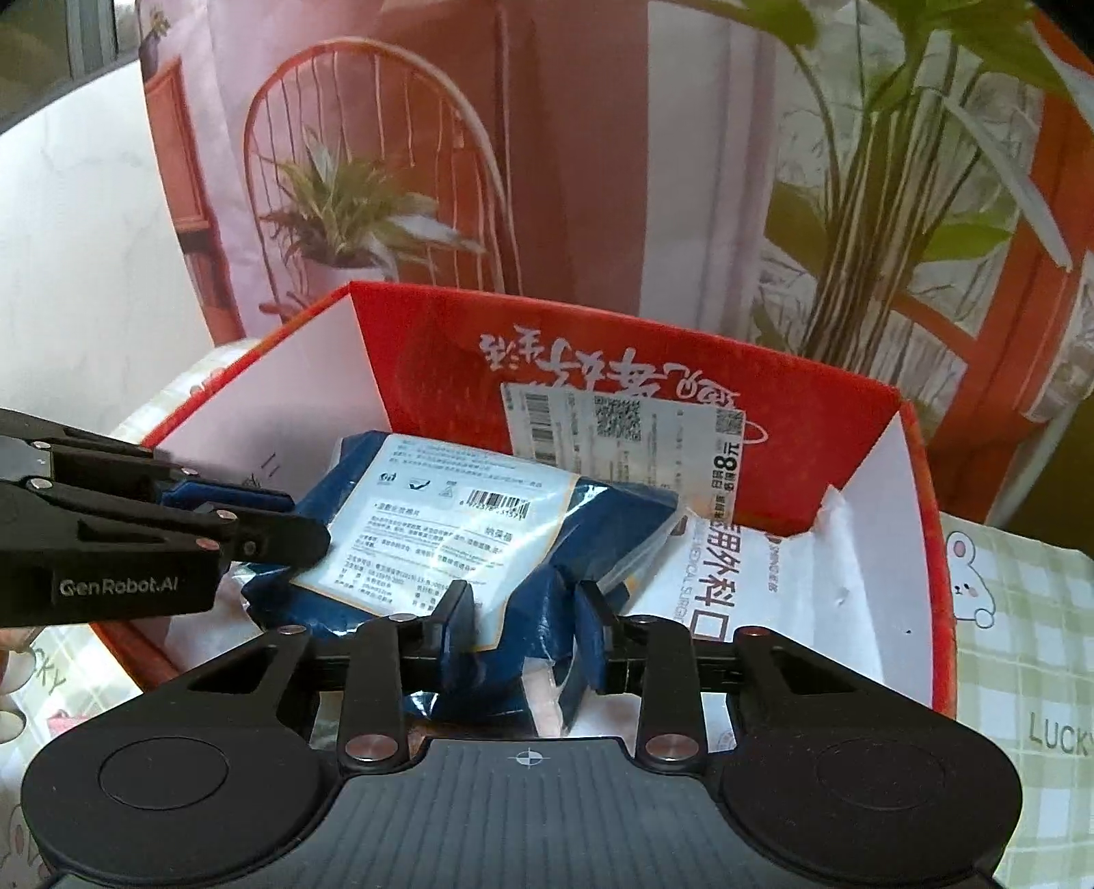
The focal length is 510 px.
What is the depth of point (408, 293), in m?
0.27
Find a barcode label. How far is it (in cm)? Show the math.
Position in the image: (617, 418)
Edge pixels: (595, 416), (640, 421)
Span in pixels = √((640 - 595)² + (421 - 416)²) = 45 px
Actual span ≈ 2.4 cm
Distance = focal length · actual span / span in pixels = 510 · 2.4 / 45 = 27.2 cm
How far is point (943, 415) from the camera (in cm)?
31.5
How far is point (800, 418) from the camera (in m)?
0.21
